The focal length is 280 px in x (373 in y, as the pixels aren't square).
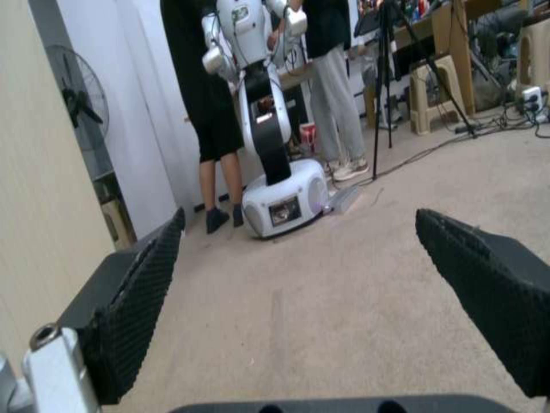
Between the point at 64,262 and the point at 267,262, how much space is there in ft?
2.427

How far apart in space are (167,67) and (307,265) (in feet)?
6.702

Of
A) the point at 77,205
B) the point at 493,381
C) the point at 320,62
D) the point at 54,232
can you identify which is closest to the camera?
the point at 493,381

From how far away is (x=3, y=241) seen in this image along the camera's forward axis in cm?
72.3

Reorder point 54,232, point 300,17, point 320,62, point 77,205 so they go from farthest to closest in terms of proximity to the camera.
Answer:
point 320,62, point 300,17, point 77,205, point 54,232

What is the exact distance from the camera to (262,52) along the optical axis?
1.576 metres

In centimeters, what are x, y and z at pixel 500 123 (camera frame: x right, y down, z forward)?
(147.1, -41.9, 177.8)

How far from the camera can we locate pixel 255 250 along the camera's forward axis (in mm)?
1385

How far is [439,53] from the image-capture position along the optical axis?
223.5 cm

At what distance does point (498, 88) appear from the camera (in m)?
2.015

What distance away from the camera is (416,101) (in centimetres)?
223.0

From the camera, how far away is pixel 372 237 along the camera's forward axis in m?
1.093

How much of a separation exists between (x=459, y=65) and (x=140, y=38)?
8.305 feet

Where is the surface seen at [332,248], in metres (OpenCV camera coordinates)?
(0.238, 0.118, 1.130)

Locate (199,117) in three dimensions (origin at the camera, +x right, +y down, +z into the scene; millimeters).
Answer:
(-479, -445, 1785)

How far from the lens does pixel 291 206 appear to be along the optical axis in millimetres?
1530

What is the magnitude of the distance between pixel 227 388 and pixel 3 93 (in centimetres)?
93.5

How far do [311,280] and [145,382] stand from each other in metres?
0.581

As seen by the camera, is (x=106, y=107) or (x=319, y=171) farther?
(x=106, y=107)

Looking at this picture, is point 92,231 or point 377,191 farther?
point 377,191

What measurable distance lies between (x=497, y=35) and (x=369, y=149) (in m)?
1.088

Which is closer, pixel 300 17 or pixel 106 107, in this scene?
pixel 300 17

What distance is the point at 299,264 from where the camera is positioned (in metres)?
1.108
